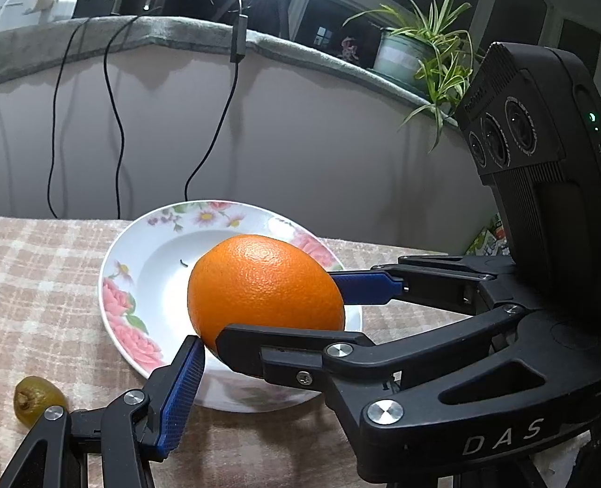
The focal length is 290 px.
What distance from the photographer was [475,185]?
1.963ft

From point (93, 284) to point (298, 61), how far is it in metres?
0.357

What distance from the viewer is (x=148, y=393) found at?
0.070 m

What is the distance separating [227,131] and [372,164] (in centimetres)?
25.3

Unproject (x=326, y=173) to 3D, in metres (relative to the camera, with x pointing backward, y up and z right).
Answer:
(-0.474, 0.118, 0.045)

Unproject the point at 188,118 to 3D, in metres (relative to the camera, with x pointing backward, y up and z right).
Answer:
(-0.347, 0.176, -0.149)

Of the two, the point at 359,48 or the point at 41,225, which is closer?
the point at 41,225

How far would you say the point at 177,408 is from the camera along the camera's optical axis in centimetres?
7.3

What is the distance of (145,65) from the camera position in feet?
0.911

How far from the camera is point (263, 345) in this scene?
3.37 inches

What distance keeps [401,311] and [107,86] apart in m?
0.447

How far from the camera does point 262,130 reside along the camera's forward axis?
0.394 m

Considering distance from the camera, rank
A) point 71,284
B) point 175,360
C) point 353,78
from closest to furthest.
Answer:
point 175,360, point 71,284, point 353,78

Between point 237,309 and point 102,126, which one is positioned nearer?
point 237,309

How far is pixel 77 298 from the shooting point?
153 mm

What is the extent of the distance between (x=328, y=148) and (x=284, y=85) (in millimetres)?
128

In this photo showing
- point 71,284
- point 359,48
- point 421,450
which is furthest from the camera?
point 359,48

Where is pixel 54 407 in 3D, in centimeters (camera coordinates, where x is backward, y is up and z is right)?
(-5.0, -4.7, -7.1)

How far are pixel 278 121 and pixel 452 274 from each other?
13.57 inches

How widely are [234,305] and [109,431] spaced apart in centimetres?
6.2

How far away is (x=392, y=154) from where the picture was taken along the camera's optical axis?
48.4 cm

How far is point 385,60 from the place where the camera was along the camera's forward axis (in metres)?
0.448
